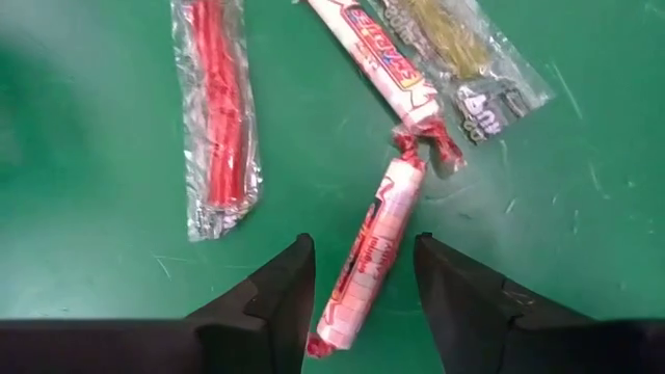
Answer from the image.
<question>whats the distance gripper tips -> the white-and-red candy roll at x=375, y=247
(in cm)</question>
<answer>approx 0.6 centimetres</answer>
